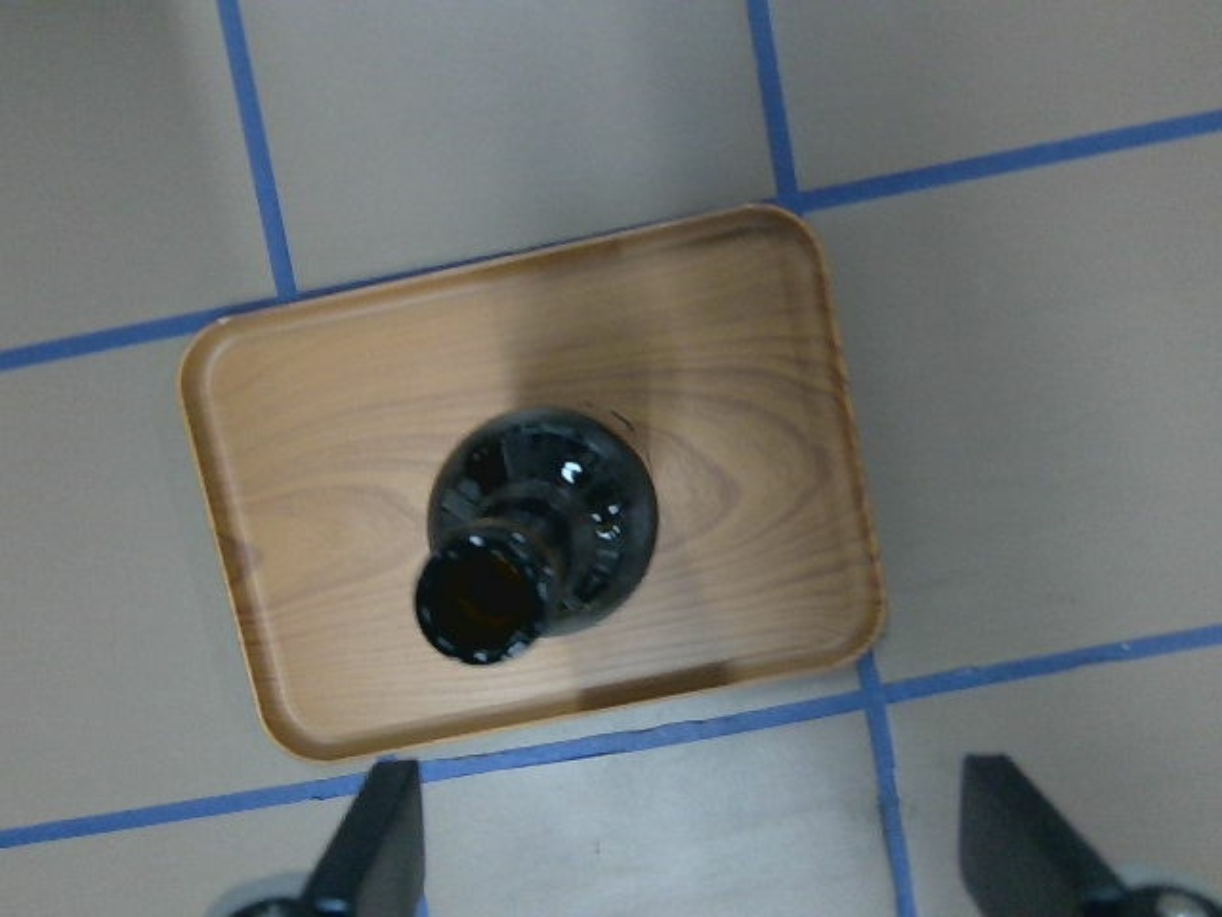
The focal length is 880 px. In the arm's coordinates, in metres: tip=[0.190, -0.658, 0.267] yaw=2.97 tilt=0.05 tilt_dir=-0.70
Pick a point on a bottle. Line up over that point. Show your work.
Bottle: pixel (506, 577)
Going straight down, the gripper lands at: (666, 535)
Offset right in the picture ~ -0.038 m
Offset up in the picture ~ 0.029 m (measured parallel to the ground, though from here the point appears below the landing spot)
Picture right, in the arm's axes = (cos(yaw), sin(yaw)) = (cos(2.97), sin(2.97)) = (-0.985, 0.171)
Picture up, in the arm's axes = (-sin(yaw), cos(yaw)) = (-0.171, -0.985)
Move = offset right * picture right + offset up * picture up = -0.038 * (-0.985, 0.171) + 0.029 * (-0.171, -0.985) = (0.032, -0.035) m
New position = tip + move = (0.190, -0.658) + (0.032, -0.035) = (0.222, -0.693) m
Distance to move = sqrt(0.032**2 + (-0.035)**2) = 0.047 m
Lined up before moving (within 0.02 m)? 0.047 >= 0.02, so no
